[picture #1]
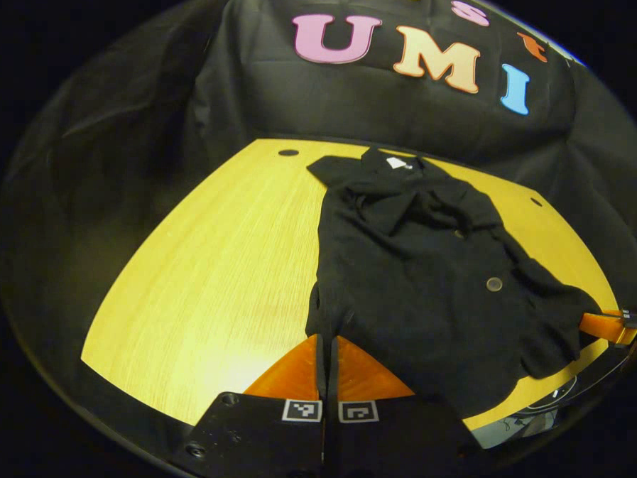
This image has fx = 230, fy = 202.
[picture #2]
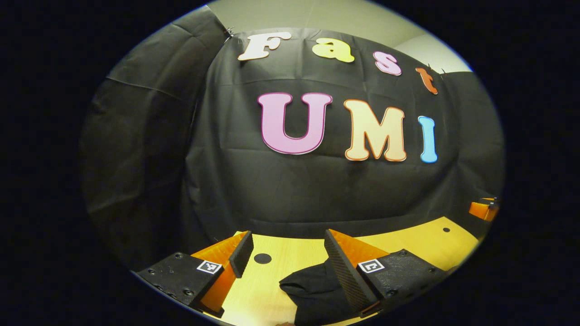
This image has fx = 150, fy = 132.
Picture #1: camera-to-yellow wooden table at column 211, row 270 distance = 0.228 metres.
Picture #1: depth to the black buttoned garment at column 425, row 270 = 0.228 metres.
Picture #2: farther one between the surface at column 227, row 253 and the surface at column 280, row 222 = The surface at column 280, row 222.
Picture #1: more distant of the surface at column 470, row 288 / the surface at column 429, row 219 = The surface at column 429, row 219.
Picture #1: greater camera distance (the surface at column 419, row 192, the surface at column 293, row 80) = The surface at column 293, row 80.
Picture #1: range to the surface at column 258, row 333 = 0.177 metres.
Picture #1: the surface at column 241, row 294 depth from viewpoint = 0.208 metres.
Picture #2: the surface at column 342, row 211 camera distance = 0.576 metres.
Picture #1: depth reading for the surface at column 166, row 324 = 0.168 metres.
